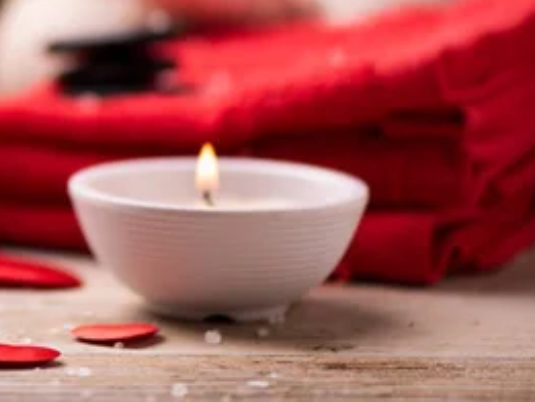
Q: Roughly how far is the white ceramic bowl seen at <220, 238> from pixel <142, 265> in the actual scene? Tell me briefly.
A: About 2.6 centimetres.
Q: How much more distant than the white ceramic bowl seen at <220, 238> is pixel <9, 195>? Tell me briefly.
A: 14.1 centimetres.
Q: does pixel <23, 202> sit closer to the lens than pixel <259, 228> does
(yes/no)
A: no
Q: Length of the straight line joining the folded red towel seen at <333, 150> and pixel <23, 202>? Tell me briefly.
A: Roughly 11.3 centimetres in a straight line.
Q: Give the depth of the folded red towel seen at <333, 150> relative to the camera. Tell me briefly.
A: That's 84.5 centimetres.
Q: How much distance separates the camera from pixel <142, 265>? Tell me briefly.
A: Maybe 77.0 centimetres.
